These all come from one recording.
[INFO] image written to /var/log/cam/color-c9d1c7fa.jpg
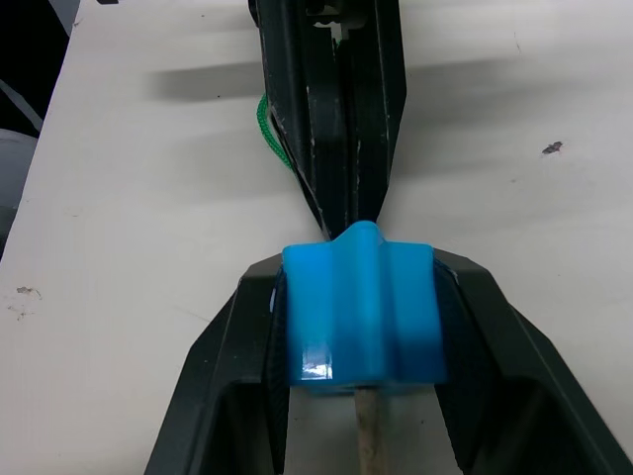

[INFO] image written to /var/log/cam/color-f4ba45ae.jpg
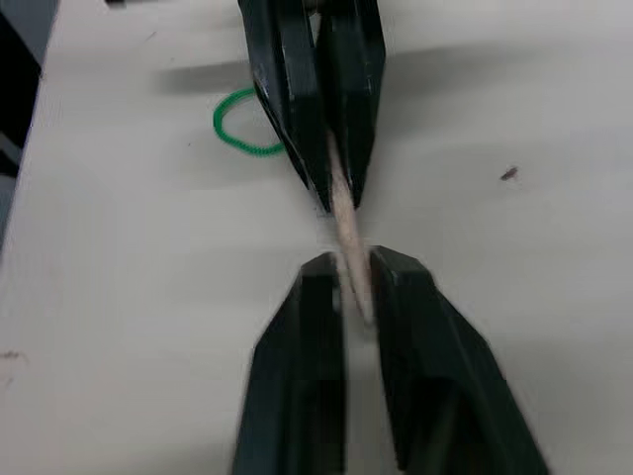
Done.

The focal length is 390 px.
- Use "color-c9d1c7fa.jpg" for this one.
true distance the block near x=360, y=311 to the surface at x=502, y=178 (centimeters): 7.1
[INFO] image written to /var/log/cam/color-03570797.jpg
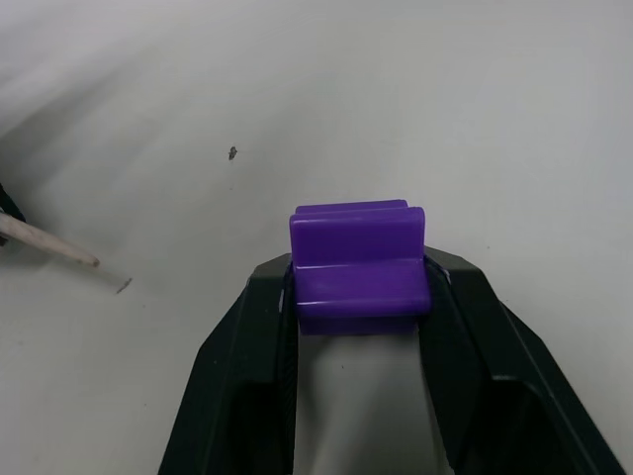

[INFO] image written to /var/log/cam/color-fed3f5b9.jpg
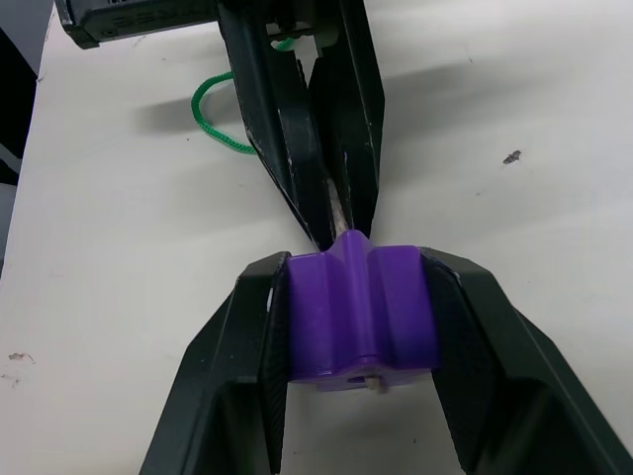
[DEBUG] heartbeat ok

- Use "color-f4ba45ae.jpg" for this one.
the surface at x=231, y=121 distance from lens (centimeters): 13.1
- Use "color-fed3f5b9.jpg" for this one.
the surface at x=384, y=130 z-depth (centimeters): 13.2
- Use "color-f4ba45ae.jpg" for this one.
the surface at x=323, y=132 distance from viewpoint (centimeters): 9.5
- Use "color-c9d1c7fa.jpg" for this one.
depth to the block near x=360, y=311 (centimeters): 7.1
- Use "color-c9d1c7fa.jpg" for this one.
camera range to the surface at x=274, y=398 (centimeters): 6.3
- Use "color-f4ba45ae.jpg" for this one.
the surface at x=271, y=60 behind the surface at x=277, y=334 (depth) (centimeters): 2.3
